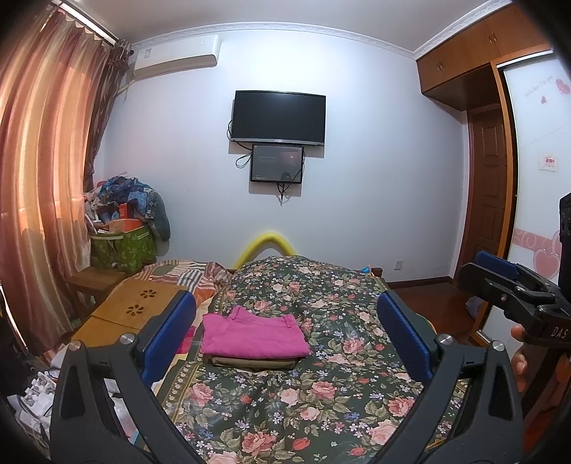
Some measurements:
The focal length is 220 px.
Is point x=373, y=271 or the TV seen at x=278, y=118 the nearer one? Answer 'n/a' if you can't see it.

Point x=373, y=271

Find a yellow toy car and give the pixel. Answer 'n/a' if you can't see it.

n/a

